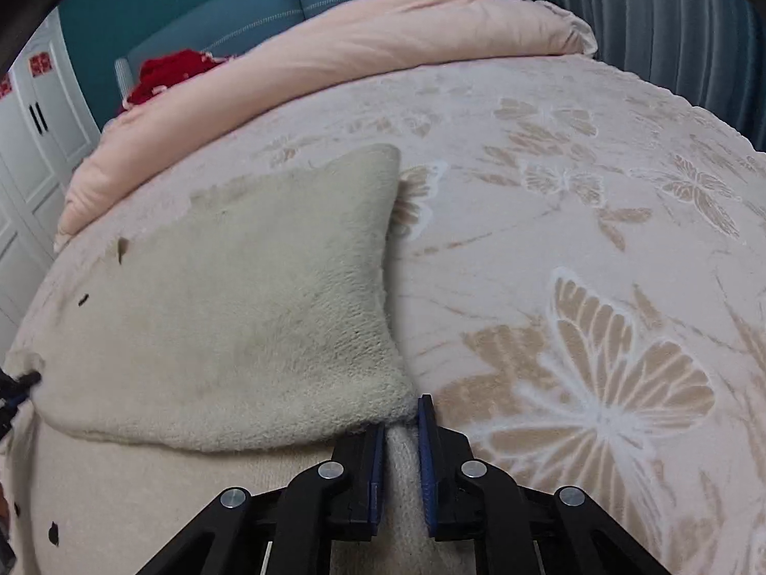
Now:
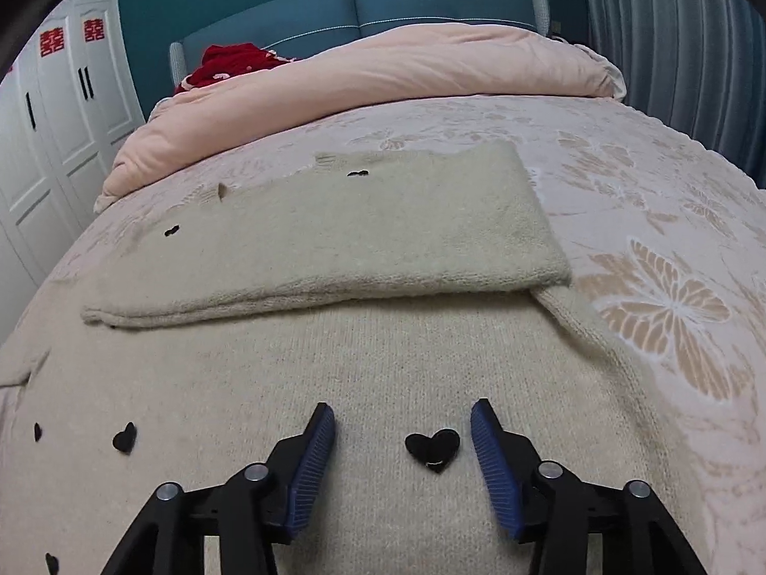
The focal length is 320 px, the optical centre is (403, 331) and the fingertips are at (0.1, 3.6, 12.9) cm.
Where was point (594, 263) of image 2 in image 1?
[469, 352]
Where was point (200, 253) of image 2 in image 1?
[93, 340]
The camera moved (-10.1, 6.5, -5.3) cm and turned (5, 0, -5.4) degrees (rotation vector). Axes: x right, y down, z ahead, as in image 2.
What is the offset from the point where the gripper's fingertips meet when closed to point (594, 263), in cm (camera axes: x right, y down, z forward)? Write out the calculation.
Same point in image 1: (469, 352)
Lens distortion: too large to triangulate
Estimated depth: about 18.0 cm
Right of the camera: about 12.6 cm
Down from the camera: about -4.4 cm
Offset = (right, down, depth) - fingertips = (12.6, -4.4, 18.0) - (0.1, 3.6, 12.9) = (12.5, -8.0, 5.1) cm
Between the fingers? no
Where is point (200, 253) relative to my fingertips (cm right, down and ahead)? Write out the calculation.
Same point in image 1: (93, 340)
Lens distortion: too large to triangulate
Estimated depth: about 22.8 cm
Right of the camera: about -17.4 cm
Down from the camera: about -6.7 cm
Offset = (right, down, depth) - fingertips = (-17.4, -6.7, 22.8) - (0.1, 3.6, 12.9) = (-17.5, -10.3, 9.9) cm
Between the fingers? no
